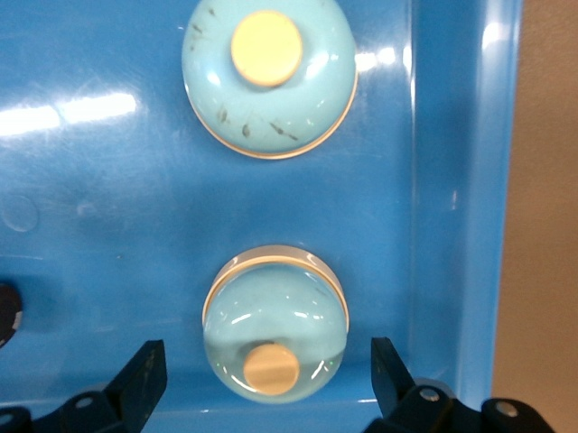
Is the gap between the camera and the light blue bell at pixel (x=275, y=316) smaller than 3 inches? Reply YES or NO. NO.
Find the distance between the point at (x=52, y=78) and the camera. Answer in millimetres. The range from the camera to the point at (x=52, y=78) is 139 millimetres.
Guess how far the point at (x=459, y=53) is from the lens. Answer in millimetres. The camera sees the point at (x=459, y=53) at a depth of 117 millimetres.
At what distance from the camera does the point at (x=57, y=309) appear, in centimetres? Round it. The estimated depth of the point at (x=57, y=309) from the camera is 16 centimetres.
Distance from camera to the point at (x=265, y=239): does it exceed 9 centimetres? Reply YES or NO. YES.
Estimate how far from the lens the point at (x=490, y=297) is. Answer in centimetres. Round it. Relative to the camera, the point at (x=490, y=297) sits at a depth of 13 centimetres.
